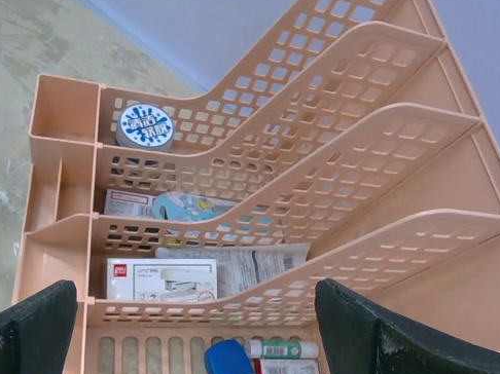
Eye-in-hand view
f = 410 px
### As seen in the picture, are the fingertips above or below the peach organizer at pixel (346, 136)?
Below

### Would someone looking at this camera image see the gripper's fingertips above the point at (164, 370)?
Yep

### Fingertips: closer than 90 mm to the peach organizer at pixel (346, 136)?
Nope

